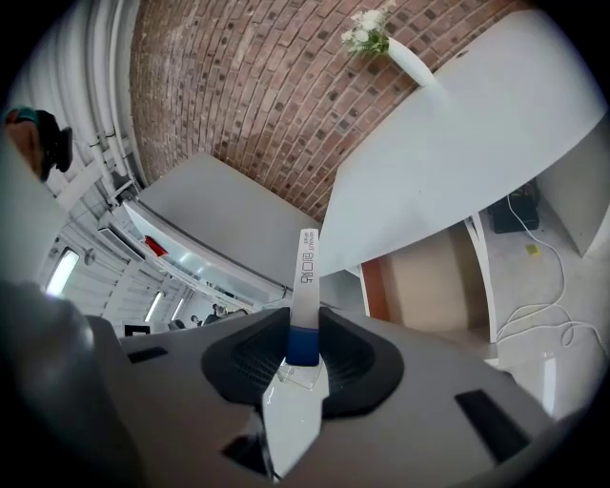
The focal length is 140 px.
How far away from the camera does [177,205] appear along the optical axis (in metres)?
0.52

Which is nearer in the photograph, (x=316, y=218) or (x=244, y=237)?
(x=244, y=237)

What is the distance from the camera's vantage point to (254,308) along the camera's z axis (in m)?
1.02

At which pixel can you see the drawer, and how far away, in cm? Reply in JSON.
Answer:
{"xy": [430, 281], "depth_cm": 29.9}

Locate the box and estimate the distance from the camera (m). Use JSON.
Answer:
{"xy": [306, 271], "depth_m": 0.129}

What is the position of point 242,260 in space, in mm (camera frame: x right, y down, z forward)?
(-267, 88, 586)

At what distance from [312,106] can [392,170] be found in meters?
0.51

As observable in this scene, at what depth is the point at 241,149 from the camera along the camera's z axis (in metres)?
0.74

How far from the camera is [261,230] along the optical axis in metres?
0.70

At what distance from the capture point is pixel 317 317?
104 mm

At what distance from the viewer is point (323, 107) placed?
491 mm

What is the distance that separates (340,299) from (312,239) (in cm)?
72.7

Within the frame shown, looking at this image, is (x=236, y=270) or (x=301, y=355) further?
(x=236, y=270)

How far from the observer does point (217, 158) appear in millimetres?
818

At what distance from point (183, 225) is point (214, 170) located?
388 millimetres

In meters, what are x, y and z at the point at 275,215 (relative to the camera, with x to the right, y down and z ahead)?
(-0.162, -0.134, 0.789)

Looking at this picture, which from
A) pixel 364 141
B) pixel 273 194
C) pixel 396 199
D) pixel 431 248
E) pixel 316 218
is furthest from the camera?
pixel 316 218

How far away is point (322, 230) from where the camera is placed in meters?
0.45

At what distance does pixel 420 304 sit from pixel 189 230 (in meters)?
0.85
